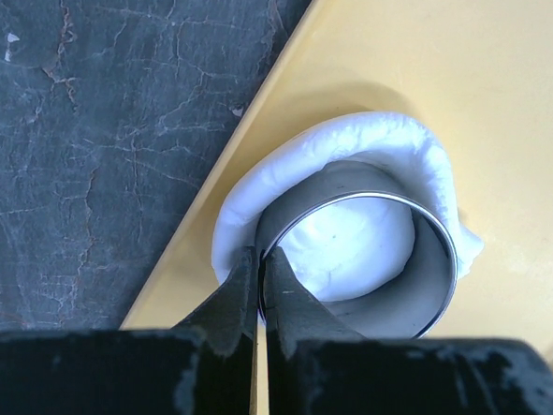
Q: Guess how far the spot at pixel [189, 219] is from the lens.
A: around 159 millimetres
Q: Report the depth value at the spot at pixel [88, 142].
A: around 142 millimetres
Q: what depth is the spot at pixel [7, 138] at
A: around 138 millimetres
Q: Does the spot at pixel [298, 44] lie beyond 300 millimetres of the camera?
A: no
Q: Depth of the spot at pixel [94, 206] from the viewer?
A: around 153 millimetres
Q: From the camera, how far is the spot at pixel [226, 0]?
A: around 127 millimetres
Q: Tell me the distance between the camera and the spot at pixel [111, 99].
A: around 136 millimetres
